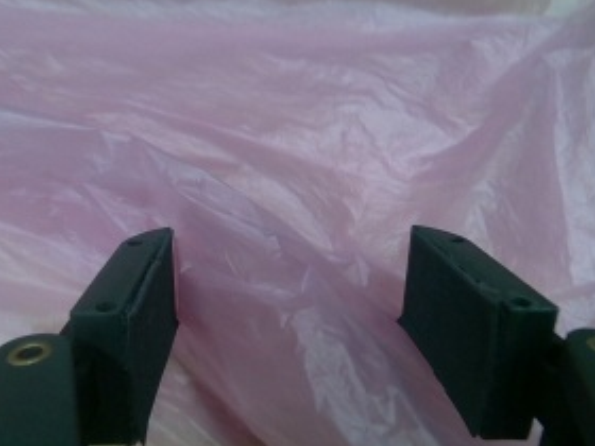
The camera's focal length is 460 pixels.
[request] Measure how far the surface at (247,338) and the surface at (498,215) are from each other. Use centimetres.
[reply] 7.1 cm.
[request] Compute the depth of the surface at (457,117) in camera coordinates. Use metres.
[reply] 0.142 m.
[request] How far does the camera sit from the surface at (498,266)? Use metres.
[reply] 0.083 m.
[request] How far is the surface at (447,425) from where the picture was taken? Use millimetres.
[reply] 89 mm.
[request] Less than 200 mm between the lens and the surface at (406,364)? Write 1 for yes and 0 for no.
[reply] 1
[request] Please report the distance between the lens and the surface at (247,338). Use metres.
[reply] 0.094 m.
